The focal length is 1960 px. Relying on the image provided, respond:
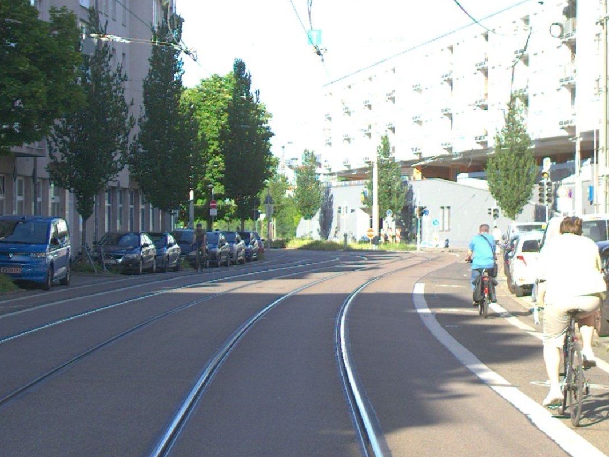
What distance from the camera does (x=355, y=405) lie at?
16757mm

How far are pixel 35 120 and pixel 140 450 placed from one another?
1468 inches

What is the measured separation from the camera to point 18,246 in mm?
50488

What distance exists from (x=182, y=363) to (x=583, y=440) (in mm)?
7721

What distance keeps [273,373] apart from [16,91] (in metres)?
28.5

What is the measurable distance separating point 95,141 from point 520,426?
48.7 metres

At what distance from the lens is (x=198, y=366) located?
2124 centimetres

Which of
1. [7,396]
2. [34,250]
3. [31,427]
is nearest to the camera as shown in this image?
[31,427]

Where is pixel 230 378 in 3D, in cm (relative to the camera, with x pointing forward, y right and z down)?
(1954, -74, 149)

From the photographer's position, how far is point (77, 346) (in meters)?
24.6

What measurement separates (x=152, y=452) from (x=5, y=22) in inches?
1393

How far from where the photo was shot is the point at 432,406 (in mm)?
16885

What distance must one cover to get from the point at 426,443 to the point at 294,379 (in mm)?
5889

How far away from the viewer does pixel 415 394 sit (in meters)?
18.1

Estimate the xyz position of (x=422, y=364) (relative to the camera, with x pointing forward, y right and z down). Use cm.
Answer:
(2213, 133, 152)

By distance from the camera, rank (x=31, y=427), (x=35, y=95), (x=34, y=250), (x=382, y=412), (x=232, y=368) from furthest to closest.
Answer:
(x=34, y=250)
(x=35, y=95)
(x=232, y=368)
(x=382, y=412)
(x=31, y=427)

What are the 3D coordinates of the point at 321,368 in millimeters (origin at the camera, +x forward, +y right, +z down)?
(20926, 182, 1482)

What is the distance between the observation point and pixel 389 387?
18.7 meters

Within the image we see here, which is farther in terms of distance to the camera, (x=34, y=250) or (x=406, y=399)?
(x=34, y=250)

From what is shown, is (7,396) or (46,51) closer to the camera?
(7,396)

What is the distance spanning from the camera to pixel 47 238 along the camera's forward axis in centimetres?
5124

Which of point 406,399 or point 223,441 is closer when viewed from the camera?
point 223,441

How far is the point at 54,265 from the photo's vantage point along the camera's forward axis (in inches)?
1984
